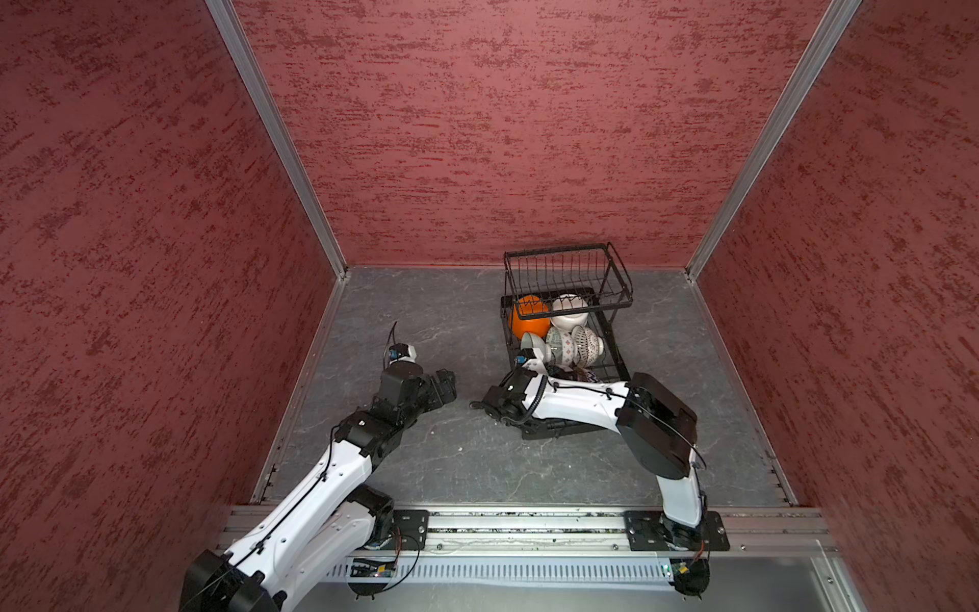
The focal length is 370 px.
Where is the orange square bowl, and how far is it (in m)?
(541, 328), 1.006 m
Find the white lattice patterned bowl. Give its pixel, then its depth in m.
(587, 347), 0.920 m
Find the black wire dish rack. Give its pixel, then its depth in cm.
(541, 285), 92.9 cm
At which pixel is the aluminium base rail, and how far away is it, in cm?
(451, 530), 76.4 cm
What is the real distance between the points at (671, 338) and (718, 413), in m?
0.231
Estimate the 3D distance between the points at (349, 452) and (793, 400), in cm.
94.9
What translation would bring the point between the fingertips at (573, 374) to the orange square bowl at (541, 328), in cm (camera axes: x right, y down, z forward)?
-5.9, -9.6, 15.0
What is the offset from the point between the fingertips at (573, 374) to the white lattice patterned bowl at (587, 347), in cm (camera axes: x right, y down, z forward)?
4.7, -5.5, 6.5
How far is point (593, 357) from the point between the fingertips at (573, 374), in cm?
9.9
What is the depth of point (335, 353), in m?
1.033
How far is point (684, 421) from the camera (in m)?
0.519
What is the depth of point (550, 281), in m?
0.936
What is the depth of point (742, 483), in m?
0.826
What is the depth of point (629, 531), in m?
0.751
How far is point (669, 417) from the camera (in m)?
0.520
